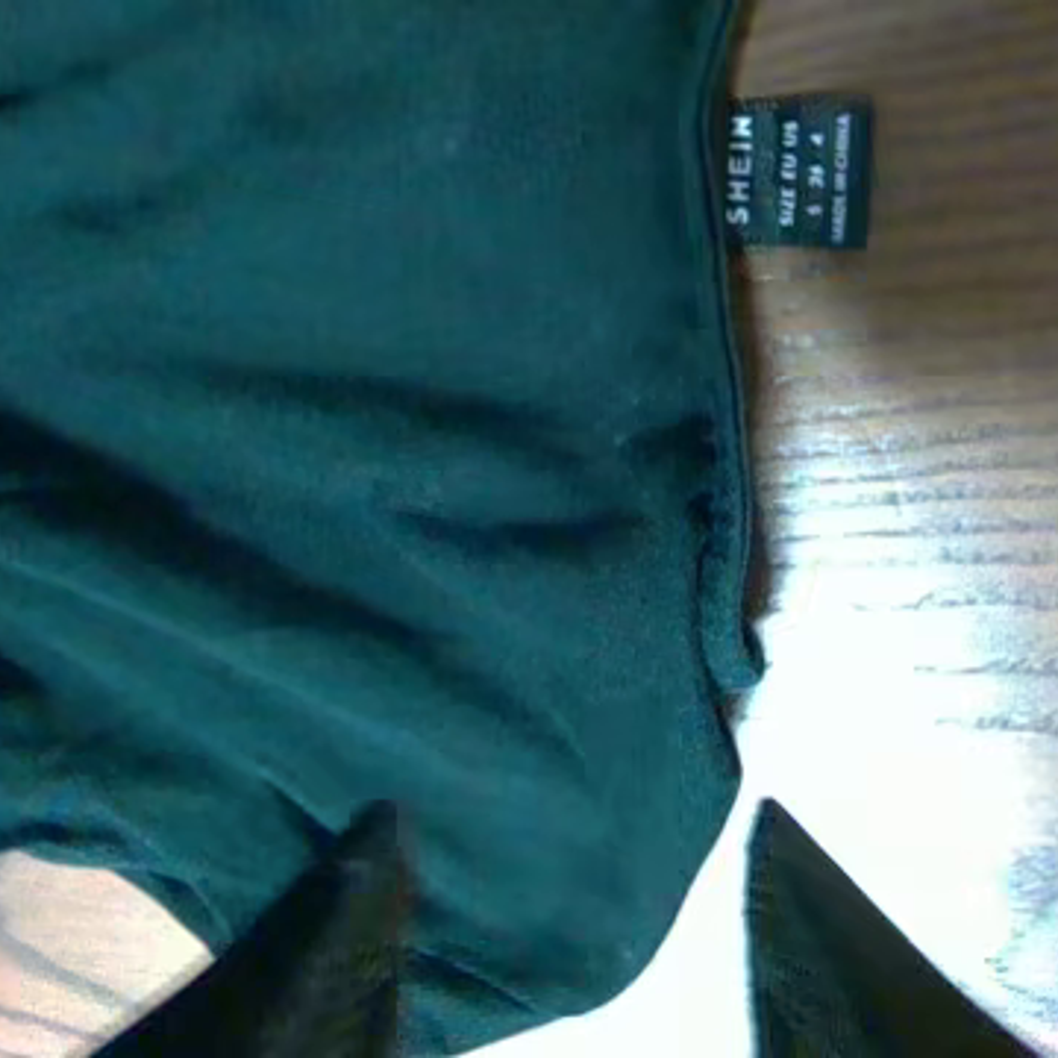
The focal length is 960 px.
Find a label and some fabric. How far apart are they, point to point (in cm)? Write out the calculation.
Label: at (797, 136), depth ≈ 13.8 cm
Fabric: at (195, 474), depth ≈ 18.2 cm
Gap in the image plane ≈ 11.5 cm
Depth gap = 18.2 - 13.8 = 4.4 cm
Straight-line distance = sqrt(gap in the image plane^2 + depth gap^2) = sqrt(11.5^2 + 4.4^2) = 12.3 cm
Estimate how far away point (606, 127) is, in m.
0.145
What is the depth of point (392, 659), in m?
0.178
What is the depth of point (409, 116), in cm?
15.3
